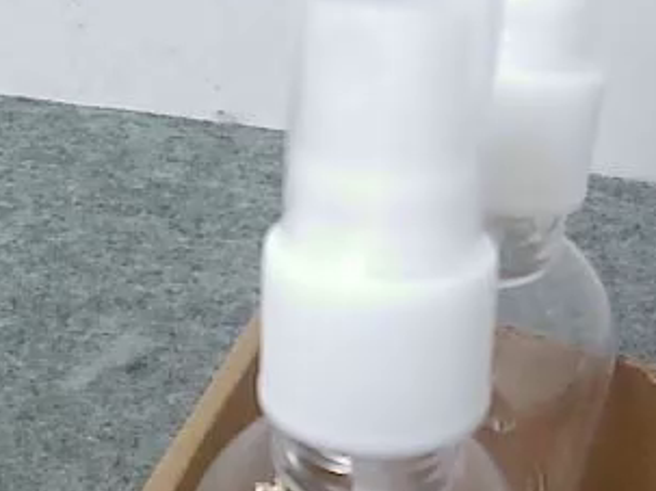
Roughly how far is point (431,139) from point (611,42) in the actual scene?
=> 9.7 inches
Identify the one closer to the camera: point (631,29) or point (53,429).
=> point (53,429)
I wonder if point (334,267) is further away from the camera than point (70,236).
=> no
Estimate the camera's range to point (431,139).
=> 3.2 inches
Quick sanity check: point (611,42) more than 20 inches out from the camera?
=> no
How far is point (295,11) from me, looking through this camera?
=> 12.8 inches
